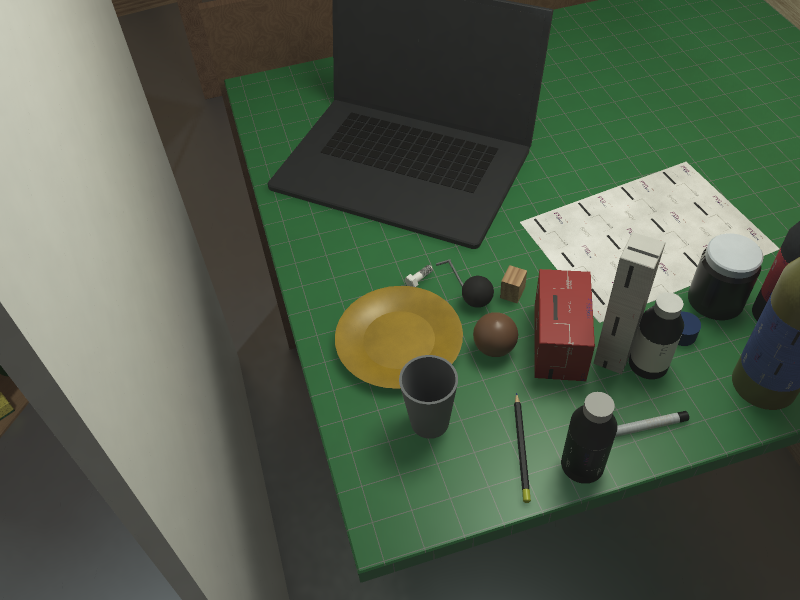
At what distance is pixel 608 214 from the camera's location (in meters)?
1.150

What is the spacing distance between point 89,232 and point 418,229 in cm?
56.8

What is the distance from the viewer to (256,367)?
202.4 centimetres

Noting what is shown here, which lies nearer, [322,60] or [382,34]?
[382,34]

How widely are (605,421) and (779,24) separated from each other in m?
1.035

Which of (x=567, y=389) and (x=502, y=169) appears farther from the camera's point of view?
(x=502, y=169)

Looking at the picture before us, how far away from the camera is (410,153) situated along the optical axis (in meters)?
1.240

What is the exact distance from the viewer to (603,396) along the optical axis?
0.802 metres

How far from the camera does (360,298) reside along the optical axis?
1051 mm

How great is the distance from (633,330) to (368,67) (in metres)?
0.647

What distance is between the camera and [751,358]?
89.9 centimetres

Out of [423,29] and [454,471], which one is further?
[423,29]

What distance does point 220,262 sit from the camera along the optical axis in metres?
2.269

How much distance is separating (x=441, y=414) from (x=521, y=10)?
0.610 metres

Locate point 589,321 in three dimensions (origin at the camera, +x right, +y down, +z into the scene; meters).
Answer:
(0.227, 0.026, 0.933)

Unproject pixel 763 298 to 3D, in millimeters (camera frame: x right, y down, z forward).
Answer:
(462, -2, 988)

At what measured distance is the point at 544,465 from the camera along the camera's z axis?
0.897 m
